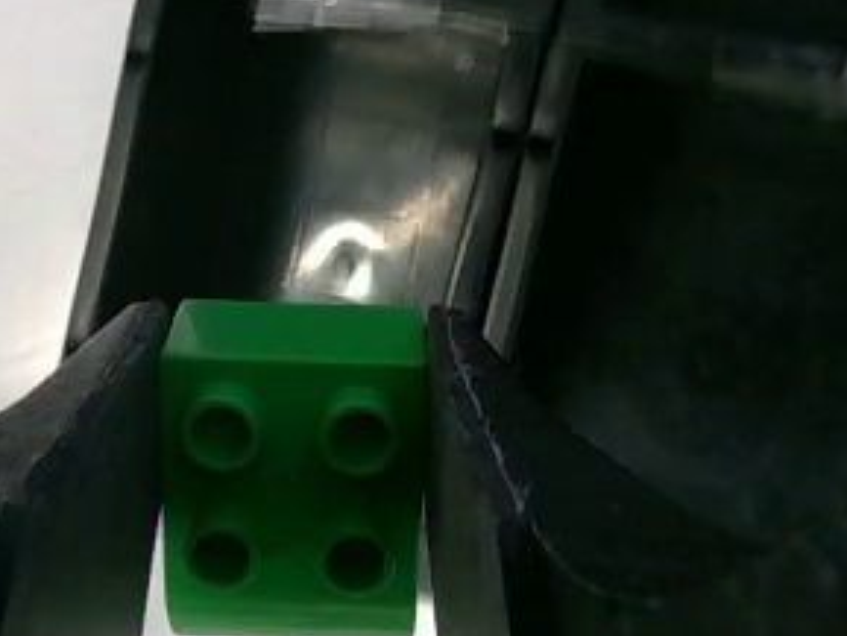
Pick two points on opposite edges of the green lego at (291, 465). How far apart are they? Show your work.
Real size ≈ 4.0 cm
Endpoints: (286, 634), (297, 306)
Size in the image = √((297 - 286)² + (634 - 306)²) = 328 px
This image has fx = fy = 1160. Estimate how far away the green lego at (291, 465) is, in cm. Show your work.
Distance from the camera = focal length · real size / size in the image = 1160 · 4.0 / 328 = 14.1 cm
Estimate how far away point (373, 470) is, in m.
0.128
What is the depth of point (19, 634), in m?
0.080
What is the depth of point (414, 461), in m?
0.132
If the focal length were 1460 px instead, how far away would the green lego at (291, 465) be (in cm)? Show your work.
Distance from the camera = focal length · real size / size in the image = 1460 · 4.0 / 328 = 17.8 cm
